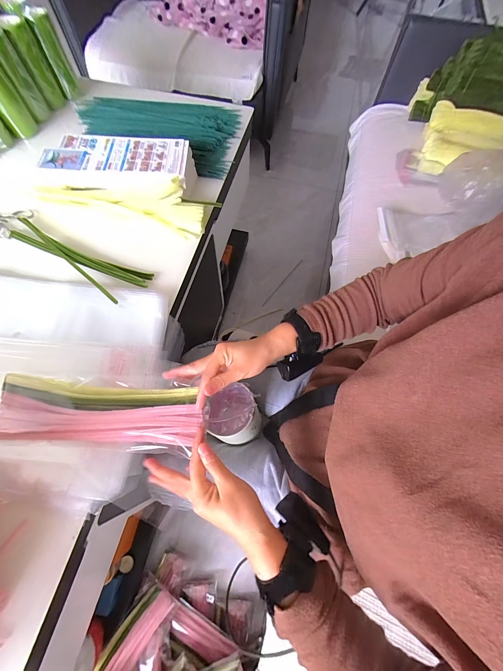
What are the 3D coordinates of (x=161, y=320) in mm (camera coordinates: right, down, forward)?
(-151, -26, 450)

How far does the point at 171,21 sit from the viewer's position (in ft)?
4.232

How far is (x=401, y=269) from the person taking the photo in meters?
0.355

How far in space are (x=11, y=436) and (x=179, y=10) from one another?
74.74 inches

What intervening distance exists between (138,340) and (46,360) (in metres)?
0.142

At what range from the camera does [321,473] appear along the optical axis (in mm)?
364

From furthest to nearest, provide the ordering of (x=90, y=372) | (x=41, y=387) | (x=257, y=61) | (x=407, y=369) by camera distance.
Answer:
(x=257, y=61) > (x=90, y=372) > (x=41, y=387) > (x=407, y=369)

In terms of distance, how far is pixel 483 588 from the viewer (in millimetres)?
156

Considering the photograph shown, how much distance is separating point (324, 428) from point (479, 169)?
2.736 feet

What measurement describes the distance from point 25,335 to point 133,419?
26.4cm

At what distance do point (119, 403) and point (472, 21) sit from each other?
5.994 feet

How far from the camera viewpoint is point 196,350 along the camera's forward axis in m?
0.632

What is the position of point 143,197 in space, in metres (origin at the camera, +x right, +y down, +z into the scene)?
(-0.212, -0.269, 0.524)

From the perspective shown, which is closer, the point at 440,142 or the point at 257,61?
the point at 440,142

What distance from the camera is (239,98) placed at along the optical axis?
121.9cm

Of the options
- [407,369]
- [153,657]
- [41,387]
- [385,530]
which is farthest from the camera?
[153,657]

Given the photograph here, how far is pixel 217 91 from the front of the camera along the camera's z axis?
124.9cm

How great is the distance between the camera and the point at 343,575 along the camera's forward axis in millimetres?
358

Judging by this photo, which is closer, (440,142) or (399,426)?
(399,426)

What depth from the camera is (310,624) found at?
9.68 inches

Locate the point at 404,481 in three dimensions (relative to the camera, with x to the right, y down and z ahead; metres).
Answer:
(0.121, 0.115, 0.211)

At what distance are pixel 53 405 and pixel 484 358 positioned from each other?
48.0 cm
